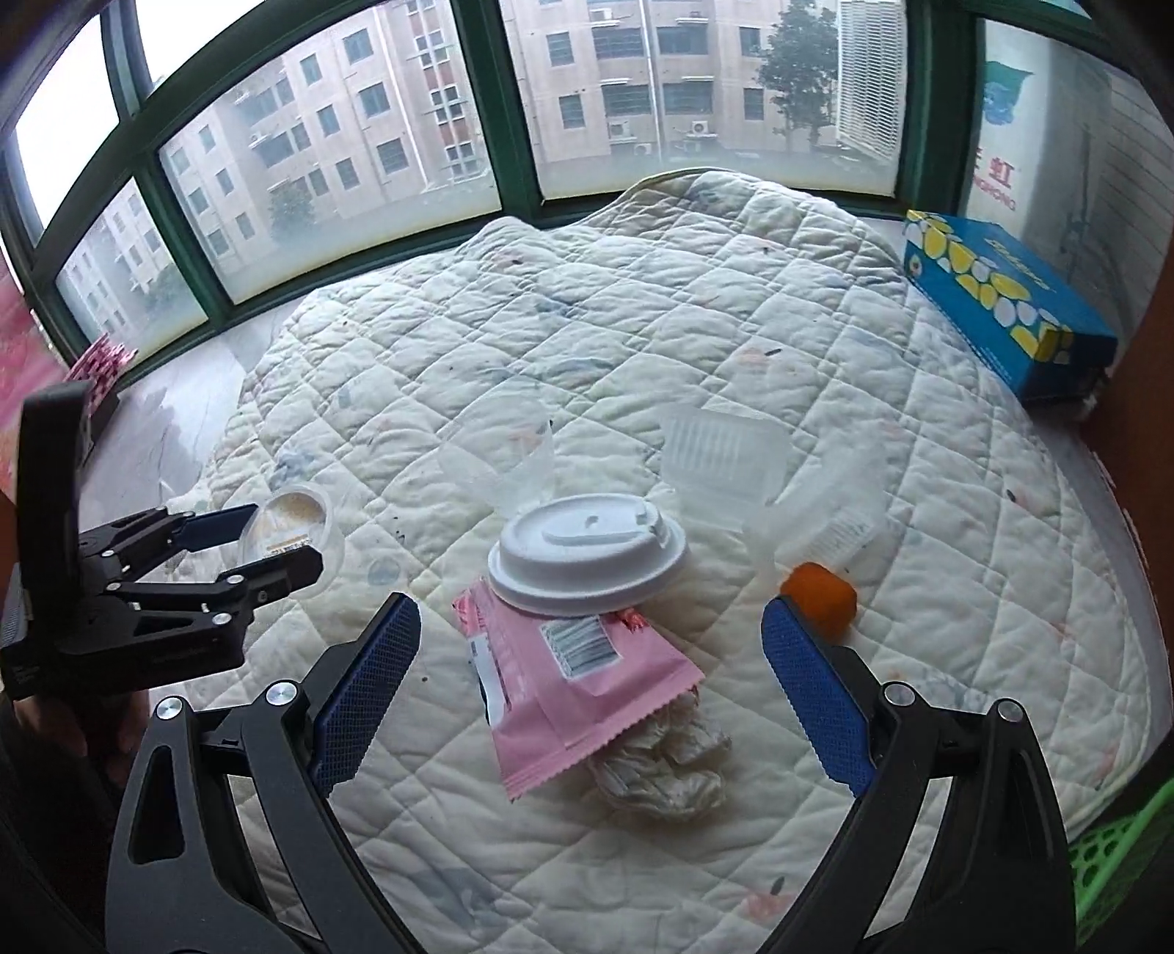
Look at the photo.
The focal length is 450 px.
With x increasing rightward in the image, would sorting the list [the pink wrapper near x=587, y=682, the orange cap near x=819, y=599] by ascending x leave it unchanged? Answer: Yes.
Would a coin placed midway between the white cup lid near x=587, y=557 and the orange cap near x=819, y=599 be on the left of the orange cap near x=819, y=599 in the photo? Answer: Yes.
